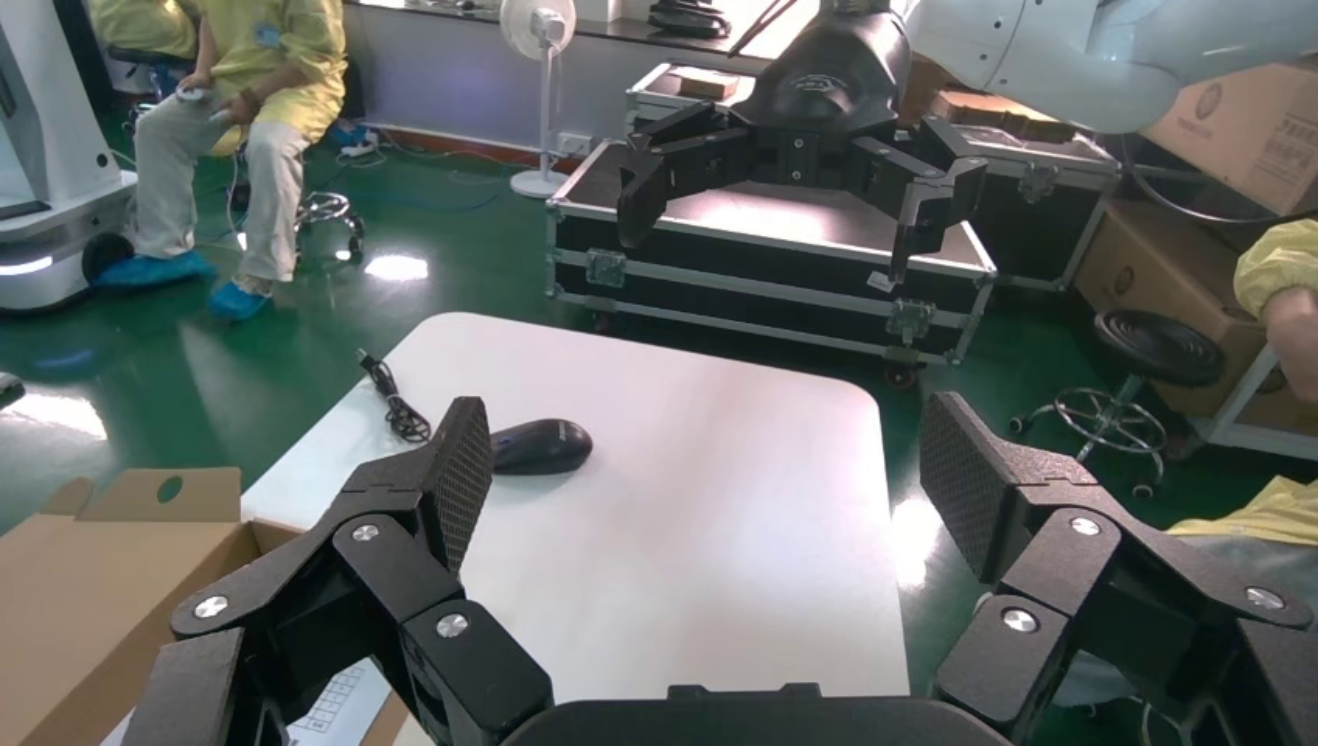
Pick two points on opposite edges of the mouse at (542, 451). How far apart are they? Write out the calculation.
Real size ≈ 5.4 cm
Edges: (542, 418), (542, 474)
Size in the image = 474 - 418 = 56 px
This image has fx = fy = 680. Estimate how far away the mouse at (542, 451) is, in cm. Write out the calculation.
Depth = focal length · real size / size in the image = 680 · 5.4 / 56 = 65.6 cm
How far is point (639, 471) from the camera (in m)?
0.67
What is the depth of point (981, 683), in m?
0.08
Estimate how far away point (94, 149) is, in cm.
214.0
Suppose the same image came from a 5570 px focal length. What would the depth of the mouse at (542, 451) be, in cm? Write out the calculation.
Depth = focal length · real size / size in the image = 5570 · 5.4 / 56 = 537.1 cm
